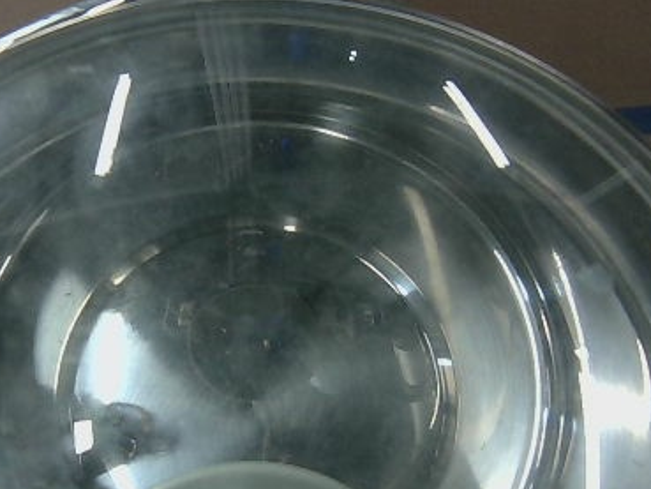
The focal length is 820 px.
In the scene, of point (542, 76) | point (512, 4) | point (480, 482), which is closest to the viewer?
point (542, 76)

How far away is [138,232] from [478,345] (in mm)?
115

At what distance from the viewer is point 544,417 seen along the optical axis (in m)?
0.26

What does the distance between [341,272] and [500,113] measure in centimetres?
10.1

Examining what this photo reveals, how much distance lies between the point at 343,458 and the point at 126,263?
0.10 meters

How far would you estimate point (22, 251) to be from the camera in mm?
232

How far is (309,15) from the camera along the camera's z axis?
16.9 centimetres

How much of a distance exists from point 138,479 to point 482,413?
0.12 m

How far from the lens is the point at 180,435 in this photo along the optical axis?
27.5 centimetres

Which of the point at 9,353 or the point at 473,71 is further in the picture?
the point at 9,353

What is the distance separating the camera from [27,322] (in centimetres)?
25.3

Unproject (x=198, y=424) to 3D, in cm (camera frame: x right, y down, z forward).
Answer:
(-4.4, 6.2, 27.5)

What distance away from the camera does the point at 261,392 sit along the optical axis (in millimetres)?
276

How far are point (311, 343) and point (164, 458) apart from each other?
0.07m

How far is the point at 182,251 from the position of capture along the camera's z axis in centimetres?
26.1

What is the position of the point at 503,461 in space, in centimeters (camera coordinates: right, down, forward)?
(5.9, 7.1, 26.9)

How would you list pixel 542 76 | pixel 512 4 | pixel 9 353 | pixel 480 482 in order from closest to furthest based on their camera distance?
pixel 542 76 < pixel 9 353 < pixel 480 482 < pixel 512 4

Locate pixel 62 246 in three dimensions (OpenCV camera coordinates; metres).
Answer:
(-0.079, 0.000, 0.242)

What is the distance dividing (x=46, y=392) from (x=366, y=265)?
0.11 metres

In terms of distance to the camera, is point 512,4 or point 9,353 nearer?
point 9,353

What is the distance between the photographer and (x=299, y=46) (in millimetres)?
176

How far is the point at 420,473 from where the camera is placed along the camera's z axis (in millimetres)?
280
